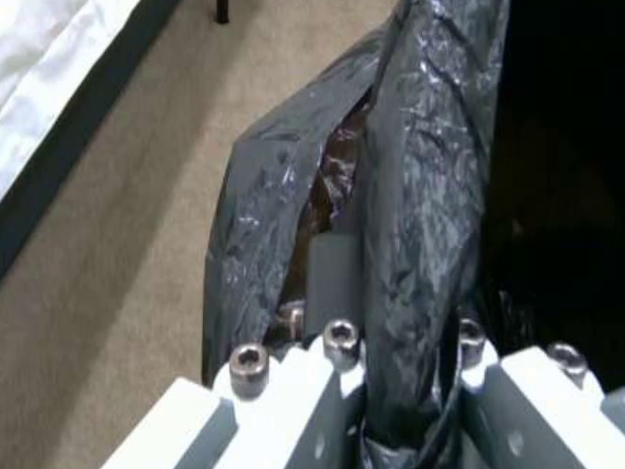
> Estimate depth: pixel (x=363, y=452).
8.9 cm
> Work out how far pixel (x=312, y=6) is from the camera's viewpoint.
103.6 cm
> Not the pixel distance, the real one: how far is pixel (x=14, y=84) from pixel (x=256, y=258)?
26.6 cm
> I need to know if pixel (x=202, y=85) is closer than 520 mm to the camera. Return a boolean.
False
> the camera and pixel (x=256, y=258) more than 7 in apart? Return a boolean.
False
